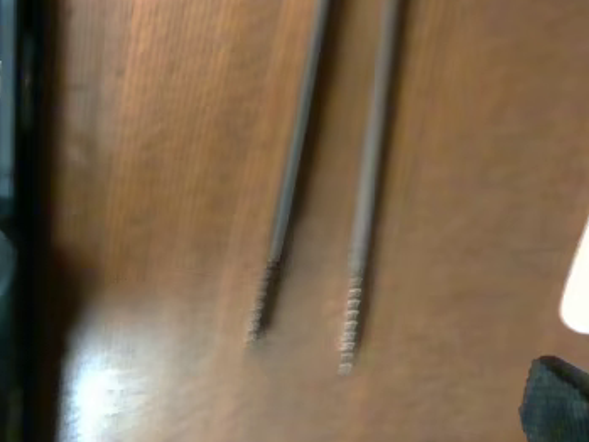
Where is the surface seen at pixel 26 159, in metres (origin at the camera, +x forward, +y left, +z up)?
(0.214, 0.108, 0.025)

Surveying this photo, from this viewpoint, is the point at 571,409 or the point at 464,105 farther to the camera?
the point at 464,105

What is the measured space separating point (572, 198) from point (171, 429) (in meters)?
0.20

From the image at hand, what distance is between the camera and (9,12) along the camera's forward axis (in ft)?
0.61

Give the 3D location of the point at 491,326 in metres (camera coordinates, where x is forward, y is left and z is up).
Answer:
(0.236, -0.082, -0.044)

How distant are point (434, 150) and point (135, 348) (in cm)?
15.8

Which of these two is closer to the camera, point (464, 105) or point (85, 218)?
point (464, 105)

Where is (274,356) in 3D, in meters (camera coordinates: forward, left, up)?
(0.248, 0.009, -0.060)

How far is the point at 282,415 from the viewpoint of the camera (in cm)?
25.7

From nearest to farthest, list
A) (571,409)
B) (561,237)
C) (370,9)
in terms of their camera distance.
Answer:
1. (571,409)
2. (370,9)
3. (561,237)

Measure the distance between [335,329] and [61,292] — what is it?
12.3 centimetres

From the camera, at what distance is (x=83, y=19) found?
8.06 inches

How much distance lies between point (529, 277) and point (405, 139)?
7.7 centimetres

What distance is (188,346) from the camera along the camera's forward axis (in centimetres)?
24.9

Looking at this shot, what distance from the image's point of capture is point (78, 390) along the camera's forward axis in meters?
0.26

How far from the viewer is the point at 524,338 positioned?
0.24m

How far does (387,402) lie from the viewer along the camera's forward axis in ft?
0.82

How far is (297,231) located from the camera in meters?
0.23

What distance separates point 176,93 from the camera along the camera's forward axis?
21.2cm

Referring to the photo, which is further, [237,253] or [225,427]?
[225,427]

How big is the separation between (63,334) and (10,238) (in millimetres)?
67

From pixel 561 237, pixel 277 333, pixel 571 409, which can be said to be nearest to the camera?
pixel 571 409

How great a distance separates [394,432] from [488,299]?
0.08 meters
